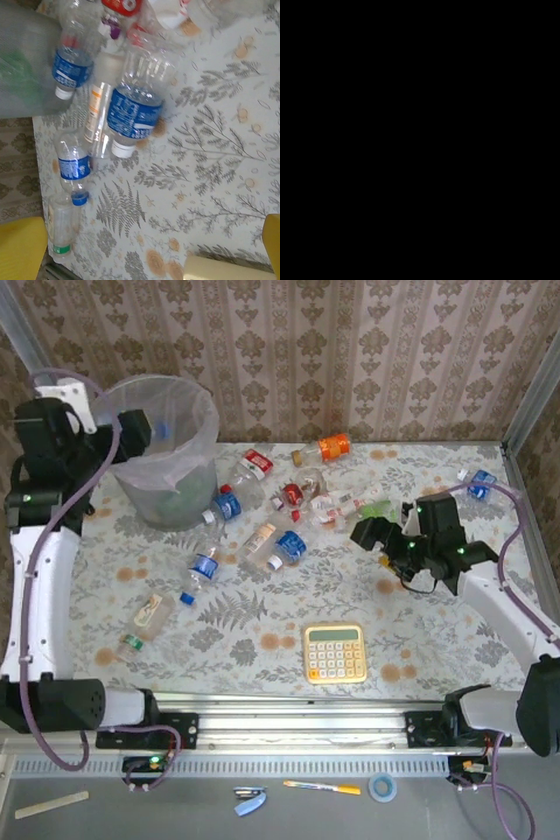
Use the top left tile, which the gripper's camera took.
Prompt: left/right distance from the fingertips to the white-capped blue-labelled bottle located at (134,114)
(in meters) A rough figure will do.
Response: left by 0.02 m

